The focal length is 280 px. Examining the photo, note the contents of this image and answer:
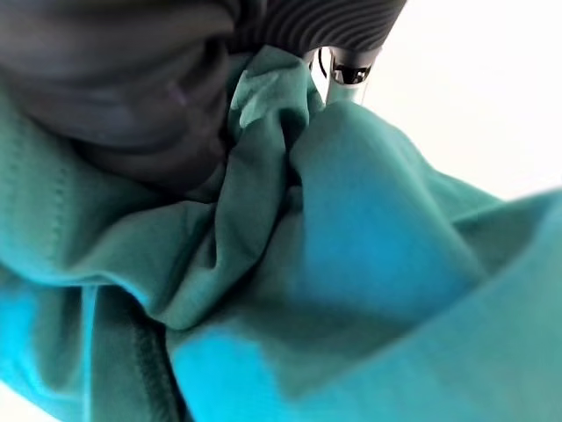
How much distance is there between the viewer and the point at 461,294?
0.155ft

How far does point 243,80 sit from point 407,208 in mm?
59

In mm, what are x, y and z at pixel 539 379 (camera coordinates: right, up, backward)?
(41, -24, -41)

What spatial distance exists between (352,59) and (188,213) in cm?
7.1

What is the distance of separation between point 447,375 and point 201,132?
2.64 inches

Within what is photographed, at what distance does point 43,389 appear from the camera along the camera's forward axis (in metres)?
0.07

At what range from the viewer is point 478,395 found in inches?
1.73

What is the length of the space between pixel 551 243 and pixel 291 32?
73 millimetres

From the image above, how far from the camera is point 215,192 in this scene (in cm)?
7.1

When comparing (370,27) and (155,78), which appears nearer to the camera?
(155,78)

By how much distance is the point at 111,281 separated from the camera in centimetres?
5.7

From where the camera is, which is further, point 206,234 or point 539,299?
point 206,234

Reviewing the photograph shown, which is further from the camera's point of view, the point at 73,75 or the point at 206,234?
the point at 206,234

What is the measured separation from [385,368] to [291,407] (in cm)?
2.6

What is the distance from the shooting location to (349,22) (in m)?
0.07

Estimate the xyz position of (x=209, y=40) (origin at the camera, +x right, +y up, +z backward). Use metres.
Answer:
(-0.011, 0.036, -0.055)

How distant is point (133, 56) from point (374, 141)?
1.93 inches

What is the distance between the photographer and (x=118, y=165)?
61 mm

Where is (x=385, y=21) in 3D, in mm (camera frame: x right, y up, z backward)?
(31, 53, -73)

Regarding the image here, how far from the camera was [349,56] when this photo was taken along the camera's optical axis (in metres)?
0.09

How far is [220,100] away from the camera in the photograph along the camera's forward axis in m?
0.07
